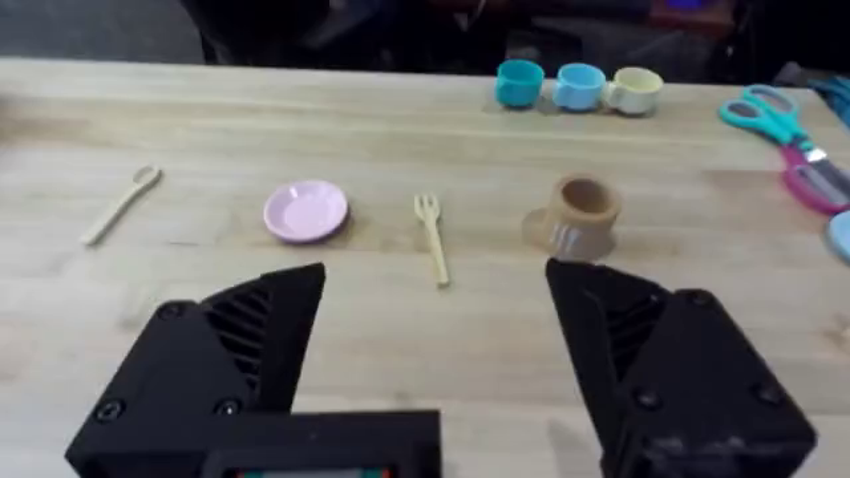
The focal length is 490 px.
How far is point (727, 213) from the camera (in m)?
0.491
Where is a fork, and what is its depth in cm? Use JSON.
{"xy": [426, 203], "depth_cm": 49.0}
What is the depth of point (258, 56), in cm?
122.5
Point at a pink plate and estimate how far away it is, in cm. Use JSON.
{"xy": [306, 211], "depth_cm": 47.4}
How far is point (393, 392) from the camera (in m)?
0.360
